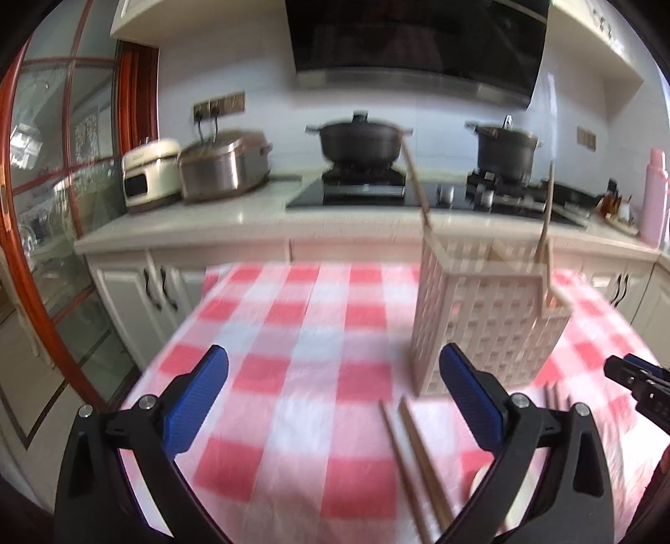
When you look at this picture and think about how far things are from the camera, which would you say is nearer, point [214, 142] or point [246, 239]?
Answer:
Point [246, 239]
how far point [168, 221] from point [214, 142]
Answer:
259mm
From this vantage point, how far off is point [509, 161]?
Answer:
553mm
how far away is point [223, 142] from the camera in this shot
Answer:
607mm
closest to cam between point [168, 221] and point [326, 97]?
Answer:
Point [168, 221]
